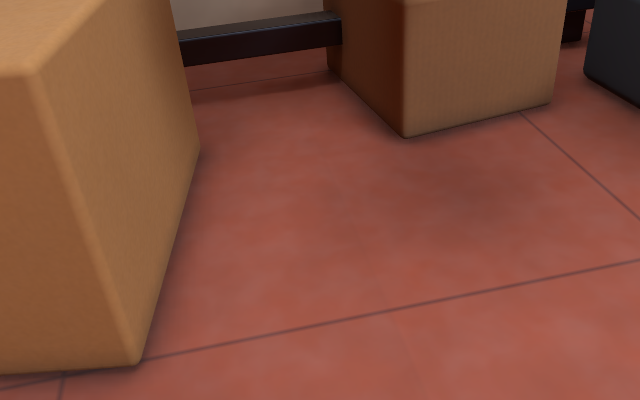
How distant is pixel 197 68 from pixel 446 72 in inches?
23.09

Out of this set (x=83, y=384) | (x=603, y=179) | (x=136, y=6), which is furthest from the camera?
(x=603, y=179)

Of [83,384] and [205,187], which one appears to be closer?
[83,384]

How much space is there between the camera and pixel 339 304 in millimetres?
651

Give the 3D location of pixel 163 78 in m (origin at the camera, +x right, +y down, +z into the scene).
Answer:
(-0.199, -0.155, 0.762)

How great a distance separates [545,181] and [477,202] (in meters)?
0.11

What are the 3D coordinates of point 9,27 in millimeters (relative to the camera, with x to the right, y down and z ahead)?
(-256, -142, 493)

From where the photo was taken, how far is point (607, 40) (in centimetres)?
99.1

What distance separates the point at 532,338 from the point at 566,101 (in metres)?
0.56

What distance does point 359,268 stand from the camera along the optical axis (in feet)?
2.29

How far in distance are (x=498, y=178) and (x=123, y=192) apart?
0.51 meters

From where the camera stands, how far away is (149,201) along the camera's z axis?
664 mm

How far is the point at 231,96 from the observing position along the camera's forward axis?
1.13 metres

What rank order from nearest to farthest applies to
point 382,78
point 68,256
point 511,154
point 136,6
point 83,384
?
point 68,256 → point 83,384 → point 136,6 → point 511,154 → point 382,78

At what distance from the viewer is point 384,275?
0.69 m

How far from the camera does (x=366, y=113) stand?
1.03m

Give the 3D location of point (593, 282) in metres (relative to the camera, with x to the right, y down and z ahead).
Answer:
(0.297, 0.090, 0.651)

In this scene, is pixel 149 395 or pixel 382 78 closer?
pixel 149 395

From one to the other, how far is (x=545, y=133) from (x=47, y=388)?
76.2 cm

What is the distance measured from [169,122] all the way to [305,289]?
0.942 ft

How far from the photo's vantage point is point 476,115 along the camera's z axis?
3.148 feet

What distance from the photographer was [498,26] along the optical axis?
887 millimetres

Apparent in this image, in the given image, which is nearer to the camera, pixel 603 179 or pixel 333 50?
pixel 603 179
